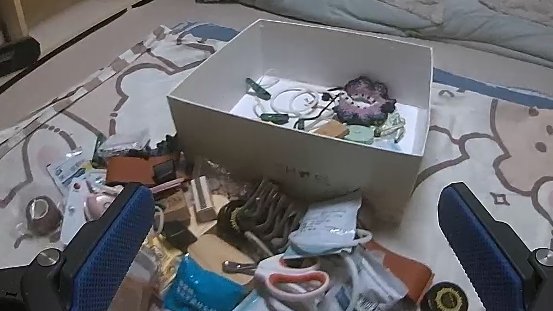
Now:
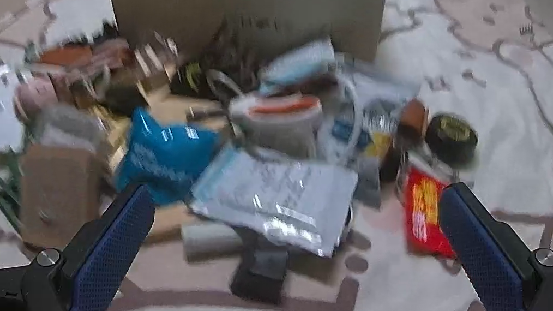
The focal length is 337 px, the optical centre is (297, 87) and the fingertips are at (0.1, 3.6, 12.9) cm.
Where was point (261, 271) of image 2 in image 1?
out of view
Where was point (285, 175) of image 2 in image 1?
out of view
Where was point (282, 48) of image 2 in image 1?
[320, 197]
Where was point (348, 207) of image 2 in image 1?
out of view
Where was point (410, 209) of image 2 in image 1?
out of view
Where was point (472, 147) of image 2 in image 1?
out of view
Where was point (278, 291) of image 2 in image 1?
out of view
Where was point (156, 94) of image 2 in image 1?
[205, 226]
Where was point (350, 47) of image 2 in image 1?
[380, 205]
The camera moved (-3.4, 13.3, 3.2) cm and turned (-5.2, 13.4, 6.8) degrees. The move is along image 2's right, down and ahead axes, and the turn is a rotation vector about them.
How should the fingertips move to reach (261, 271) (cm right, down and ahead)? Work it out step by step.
Same point in image 1: out of view, so can't triangulate
Estimated depth ≈ 16.6 cm
Right of the camera ≈ -2.0 cm
Down from the camera ≈ 10.1 cm
Offset = (right, down, depth) - fingertips = (-2.0, 10.1, 16.6) - (0.1, 3.6, 12.9) = (-2.1, 6.5, 3.7) cm
Would the fingertips close on that exact spot? no
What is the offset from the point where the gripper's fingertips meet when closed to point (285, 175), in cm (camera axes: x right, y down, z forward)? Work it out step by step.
Same point in image 1: out of view, so can't triangulate
Estimated depth ≈ 21.8 cm
Right of the camera = (x - centre x) · depth / focal length = (285 - 297) · 21.8 / 337 = -0.8 cm
Down from the camera = (y - centre y) · depth / focal length = (175 - 87) · 21.8 / 337 = 5.7 cm
Offset = (right, down, depth) - fingertips = (-0.8, 5.7, 21.8) - (0.1, 3.6, 12.9) = (-0.9, 2.1, 8.9) cm
Would the fingertips close on that exact spot? no
